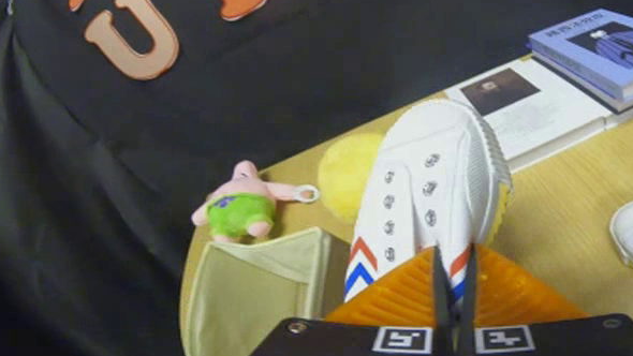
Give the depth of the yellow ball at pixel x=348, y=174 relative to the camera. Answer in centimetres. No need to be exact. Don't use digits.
forty-three centimetres
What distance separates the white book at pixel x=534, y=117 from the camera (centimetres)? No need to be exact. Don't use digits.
thirty-seven centimetres
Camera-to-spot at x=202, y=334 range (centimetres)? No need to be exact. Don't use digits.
thirty-three centimetres
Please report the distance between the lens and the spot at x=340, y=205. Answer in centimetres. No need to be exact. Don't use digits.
forty-three centimetres
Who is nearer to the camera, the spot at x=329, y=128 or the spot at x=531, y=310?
the spot at x=531, y=310
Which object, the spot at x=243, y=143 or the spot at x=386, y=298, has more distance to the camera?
the spot at x=243, y=143
